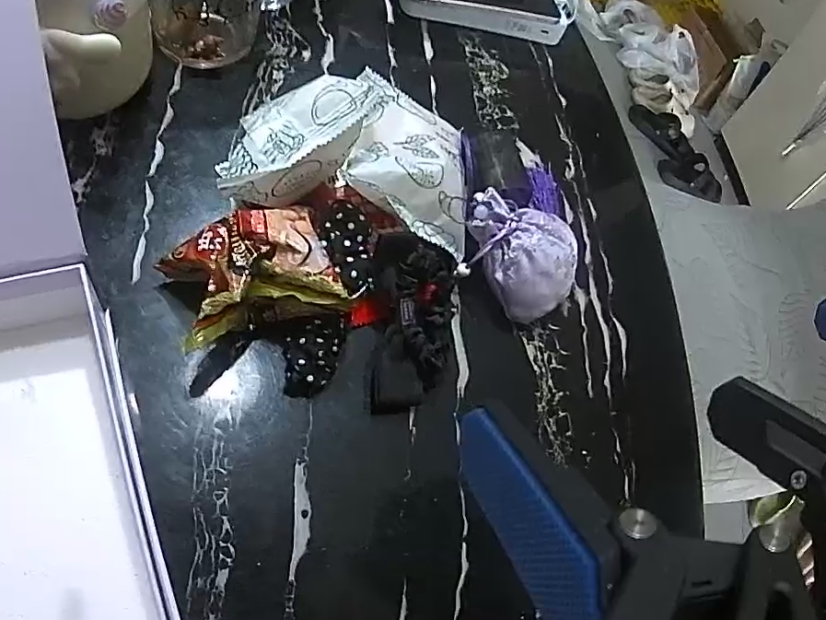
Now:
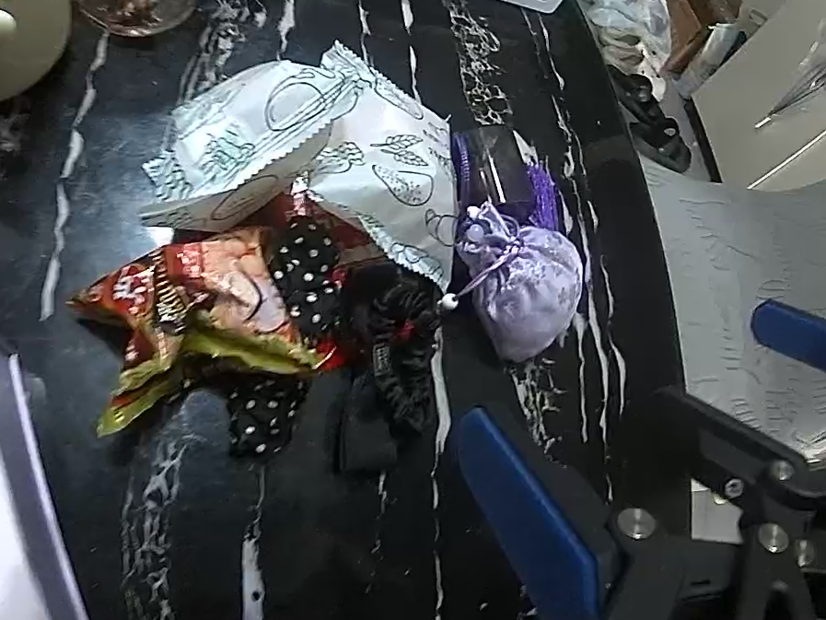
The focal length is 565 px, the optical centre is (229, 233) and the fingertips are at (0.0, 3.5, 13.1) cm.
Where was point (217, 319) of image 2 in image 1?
[277, 266]
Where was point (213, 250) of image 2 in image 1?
[273, 215]
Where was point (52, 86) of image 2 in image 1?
[137, 106]
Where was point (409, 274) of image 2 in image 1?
[428, 245]
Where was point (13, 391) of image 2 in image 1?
[107, 336]
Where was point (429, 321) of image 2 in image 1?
[446, 282]
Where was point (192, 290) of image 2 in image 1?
[258, 243]
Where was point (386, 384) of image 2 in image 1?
[412, 331]
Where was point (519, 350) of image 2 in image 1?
[524, 311]
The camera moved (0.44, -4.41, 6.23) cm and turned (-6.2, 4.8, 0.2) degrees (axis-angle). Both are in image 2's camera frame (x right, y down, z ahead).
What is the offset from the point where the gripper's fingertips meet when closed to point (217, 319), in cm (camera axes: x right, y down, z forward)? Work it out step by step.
Match in image 1: (277, 266)
Lens distortion: small
With the camera's turn undone = (277, 266) rotated by (6.2, -4.8, -0.2) degrees = (230, 205)
Shift in y = 205 - 319 = -114 px
Pixels from centre = 205 - 233 = -28 px
Depth = (focal length * move down - pixels from centre * move ahead) / shift = (565 * (-4.41) - (-28) * 6.23) / (-114) = (-2491.65 - (-174.44)) / (-114) = -2317.21 / (-114) = 20.3 cm
Right of the camera = (x - centre x) * depth / focal length = (217 - 229) * 20.3 / 565 = -0.4 cm
Down from the camera = (y - centre y) * depth / focal length = (319 - 233) * 20.3 / 565 = 3.1 cm
From the fingertips = (right, down, depth) - fingertips = (-0.4, 3.1, 20.3) - (0.0, 3.5, 13.1) = (-0.4, -0.4, 7.2) cm
Between the fingers? no
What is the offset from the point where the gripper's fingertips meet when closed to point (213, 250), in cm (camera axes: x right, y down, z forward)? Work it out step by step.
Match in image 1: (273, 215)
Lens distortion: small
With the camera's turn undone = (273, 215) rotated by (6.2, -4.8, -0.2) degrees = (226, 153)
Shift in y = 153 - 250 = -97 px
Pixels from centre = 153 - 233 = -80 px
Depth = (focal length * move down - pixels from centre * move ahead) / shift = (565 * (-4.41) - (-80) * 6.23) / (-97) = (-2491.65 - (-498.4)) / (-97) = -1993.25 / (-97) = 20.5 cm
Right of the camera = (x - centre x) * depth / focal length = (213 - 229) * 20.5 / 565 = -0.6 cm
Down from the camera = (y - centre y) * depth / focal length = (250 - 233) * 20.5 / 565 = 0.6 cm
From the fingertips = (right, down, depth) - fingertips = (-0.6, 0.6, 20.5) - (0.0, 3.5, 13.1) = (-0.6, -2.9, 7.4) cm
Between the fingers? no
